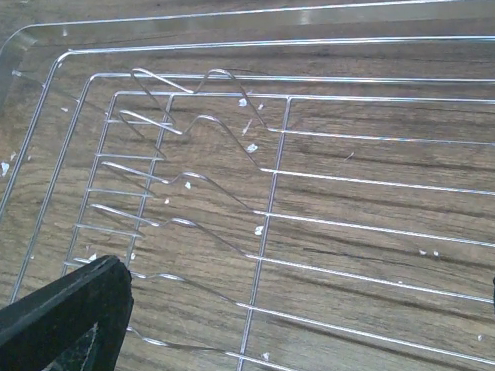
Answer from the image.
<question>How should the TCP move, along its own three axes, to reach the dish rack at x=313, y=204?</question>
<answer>2 millimeters right, 94 millimeters down and 169 millimeters forward.</answer>
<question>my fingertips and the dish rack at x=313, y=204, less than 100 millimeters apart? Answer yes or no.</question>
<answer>No.</answer>
